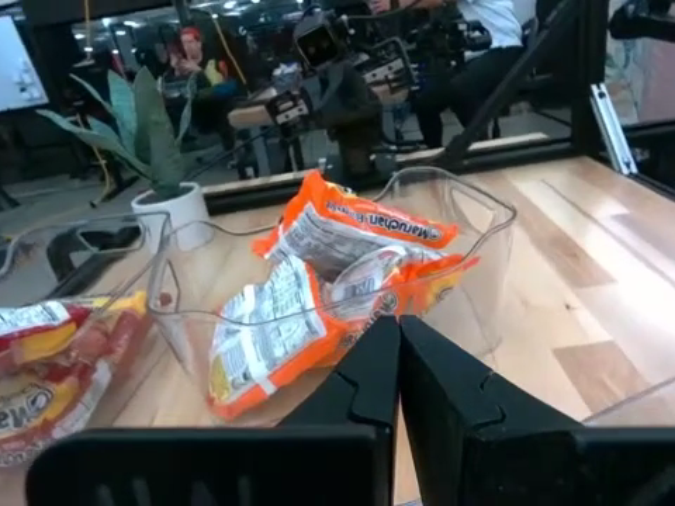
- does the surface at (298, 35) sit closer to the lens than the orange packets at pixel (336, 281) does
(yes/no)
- No
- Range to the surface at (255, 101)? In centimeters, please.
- Somewhere near 207.1 cm.
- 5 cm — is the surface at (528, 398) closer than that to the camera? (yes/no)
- No
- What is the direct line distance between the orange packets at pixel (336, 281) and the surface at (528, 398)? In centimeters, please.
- Looks like 31.3 cm.
